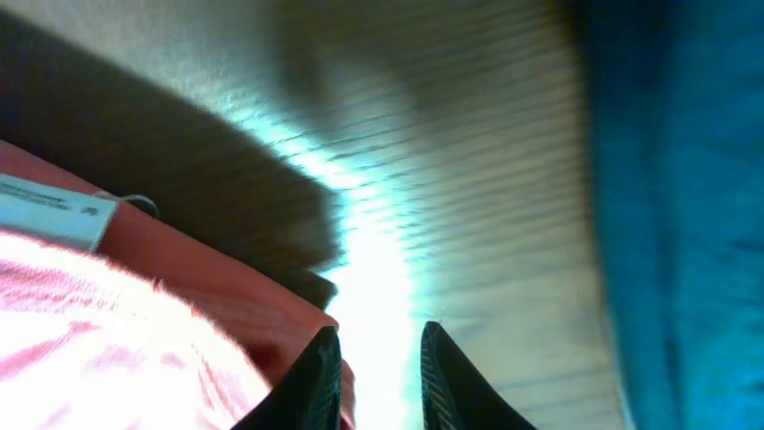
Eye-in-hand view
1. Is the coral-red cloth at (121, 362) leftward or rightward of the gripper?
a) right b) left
b
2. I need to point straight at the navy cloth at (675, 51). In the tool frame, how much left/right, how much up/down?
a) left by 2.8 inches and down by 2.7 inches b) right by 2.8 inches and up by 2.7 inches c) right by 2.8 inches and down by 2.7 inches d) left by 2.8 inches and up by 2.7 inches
b
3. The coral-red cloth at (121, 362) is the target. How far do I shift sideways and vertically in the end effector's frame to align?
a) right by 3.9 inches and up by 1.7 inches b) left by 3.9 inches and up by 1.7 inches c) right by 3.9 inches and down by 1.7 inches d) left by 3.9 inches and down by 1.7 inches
d
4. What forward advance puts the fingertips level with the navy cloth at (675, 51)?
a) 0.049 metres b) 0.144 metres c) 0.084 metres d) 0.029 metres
d
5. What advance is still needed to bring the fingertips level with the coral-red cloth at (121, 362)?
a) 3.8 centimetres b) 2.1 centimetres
a
